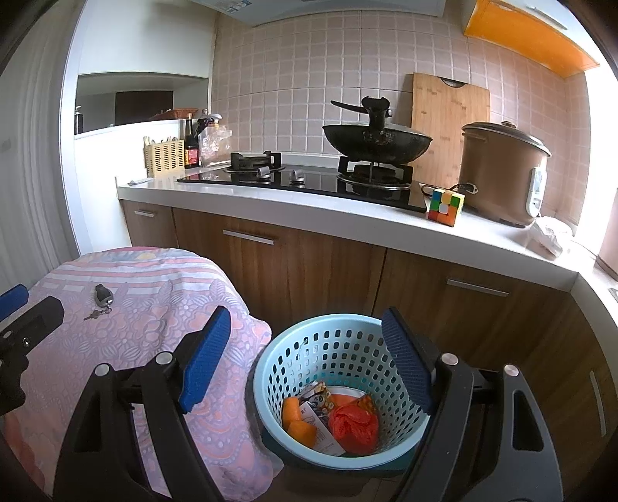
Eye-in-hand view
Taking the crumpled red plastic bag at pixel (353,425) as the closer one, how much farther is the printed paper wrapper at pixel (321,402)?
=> 0.088 meters.
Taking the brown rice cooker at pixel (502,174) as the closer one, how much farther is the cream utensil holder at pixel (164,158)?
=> 0.431 meters.
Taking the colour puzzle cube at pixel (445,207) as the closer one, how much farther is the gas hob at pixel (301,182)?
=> 0.199 meters.
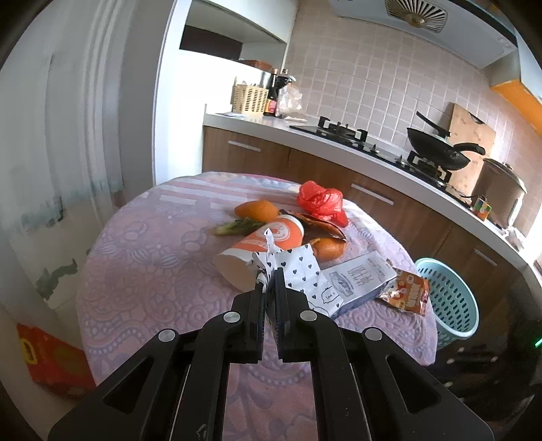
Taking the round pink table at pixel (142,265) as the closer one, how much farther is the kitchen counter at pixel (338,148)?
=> 0.336 meters.
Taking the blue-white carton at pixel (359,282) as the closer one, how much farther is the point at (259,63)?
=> 0.659 meters.
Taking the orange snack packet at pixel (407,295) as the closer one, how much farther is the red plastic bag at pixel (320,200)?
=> 0.106 meters.
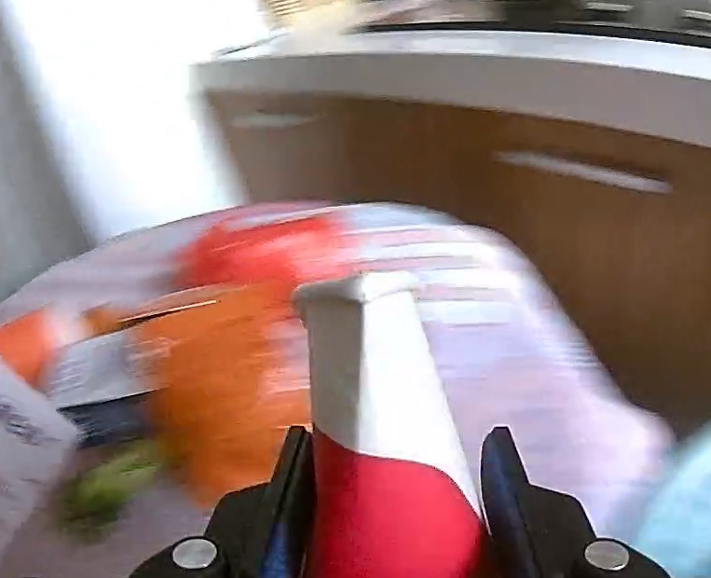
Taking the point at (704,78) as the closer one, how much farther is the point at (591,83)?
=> 0.073 meters.
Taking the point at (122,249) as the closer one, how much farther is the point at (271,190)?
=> 0.373 meters.
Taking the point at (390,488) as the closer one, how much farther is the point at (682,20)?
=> 0.341 meters.
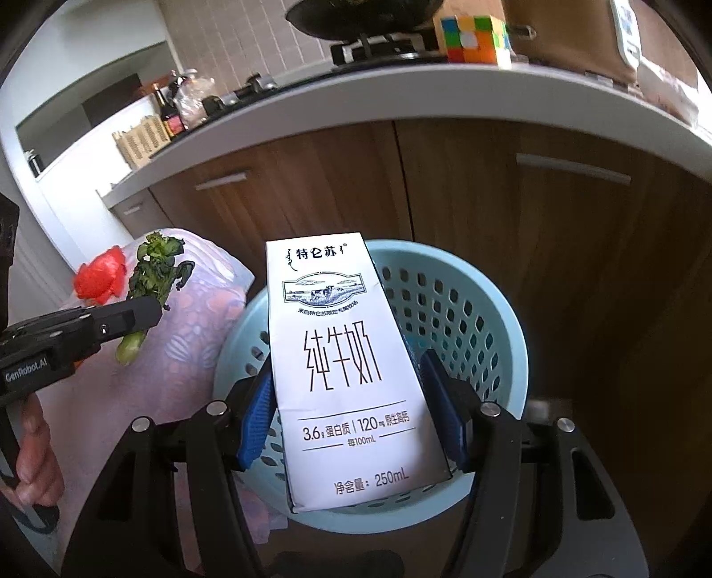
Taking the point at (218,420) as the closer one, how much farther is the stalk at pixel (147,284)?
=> 0.055 meters.
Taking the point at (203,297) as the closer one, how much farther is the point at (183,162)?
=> 0.118 meters.
